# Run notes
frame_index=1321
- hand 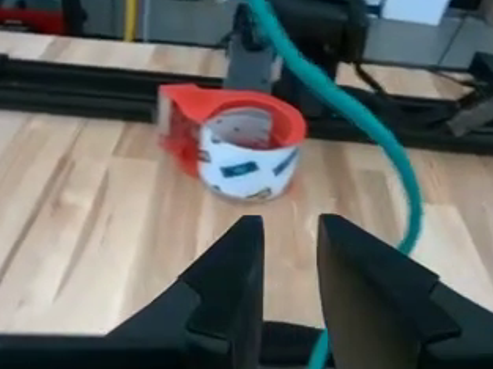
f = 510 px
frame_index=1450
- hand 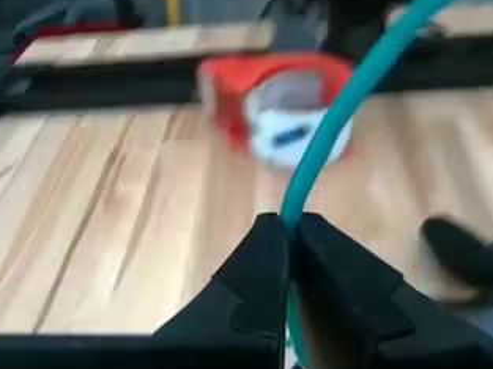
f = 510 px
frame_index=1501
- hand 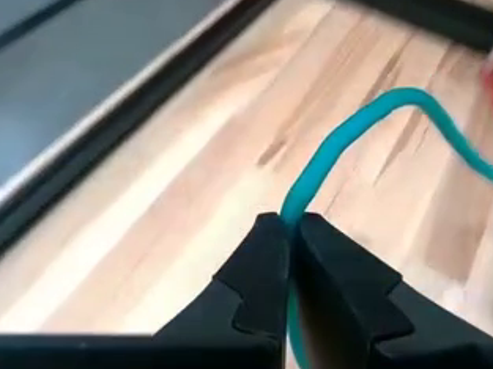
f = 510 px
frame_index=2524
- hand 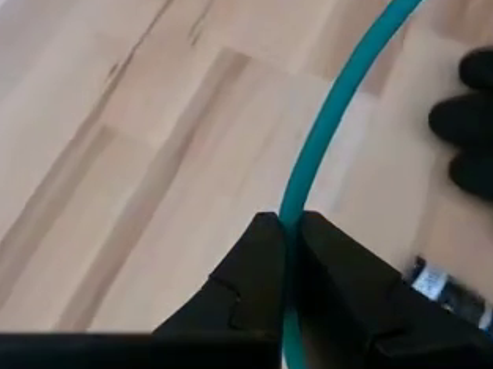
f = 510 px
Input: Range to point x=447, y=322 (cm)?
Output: 6.3
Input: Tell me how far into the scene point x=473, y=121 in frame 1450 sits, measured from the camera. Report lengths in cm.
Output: 42.3
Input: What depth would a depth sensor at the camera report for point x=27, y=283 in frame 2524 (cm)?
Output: 22.6
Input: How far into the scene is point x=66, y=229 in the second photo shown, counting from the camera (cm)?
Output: 37.6
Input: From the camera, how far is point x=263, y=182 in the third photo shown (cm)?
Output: 39.7
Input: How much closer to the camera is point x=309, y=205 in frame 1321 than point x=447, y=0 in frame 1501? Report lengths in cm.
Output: 12.8
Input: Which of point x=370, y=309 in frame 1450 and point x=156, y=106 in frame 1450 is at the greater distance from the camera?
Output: point x=156, y=106 in frame 1450
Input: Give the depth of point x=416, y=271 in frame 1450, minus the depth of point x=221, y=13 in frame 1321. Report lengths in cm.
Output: -259.6
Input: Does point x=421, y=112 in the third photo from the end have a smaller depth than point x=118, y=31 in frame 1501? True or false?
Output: true
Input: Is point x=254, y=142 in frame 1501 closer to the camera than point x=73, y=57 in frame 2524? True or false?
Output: false
